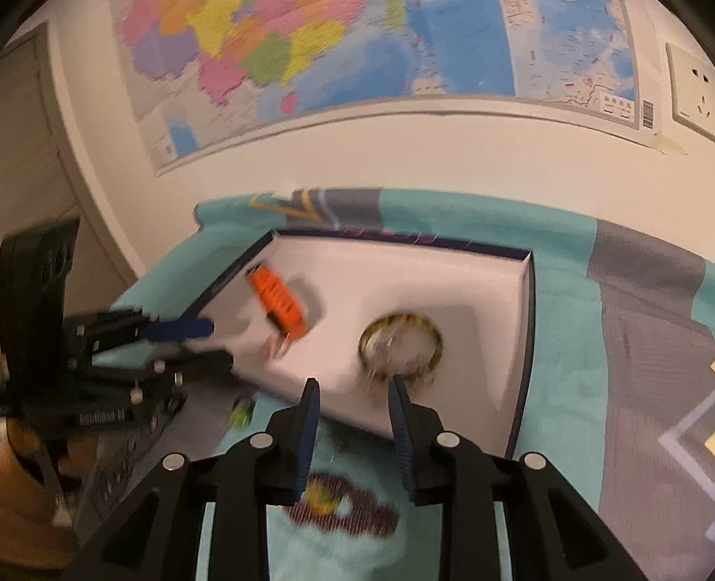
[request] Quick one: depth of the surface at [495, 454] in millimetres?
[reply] 133 millimeters
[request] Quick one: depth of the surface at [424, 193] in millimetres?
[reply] 323 millimeters
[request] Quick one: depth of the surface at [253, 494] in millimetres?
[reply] 51 millimeters
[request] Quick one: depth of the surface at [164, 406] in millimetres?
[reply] 211 millimeters
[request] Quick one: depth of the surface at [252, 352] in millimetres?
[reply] 241 millimeters
